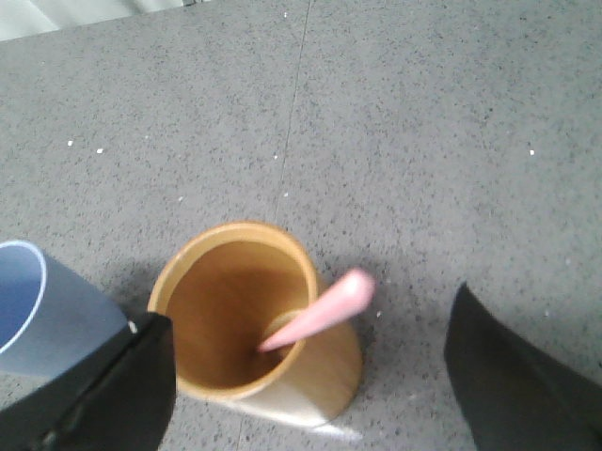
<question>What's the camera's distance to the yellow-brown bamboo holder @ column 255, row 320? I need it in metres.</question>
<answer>0.30m</answer>
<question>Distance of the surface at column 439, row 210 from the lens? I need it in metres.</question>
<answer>0.34m</answer>
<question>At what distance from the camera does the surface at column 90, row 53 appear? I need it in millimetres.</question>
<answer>580mm</answer>
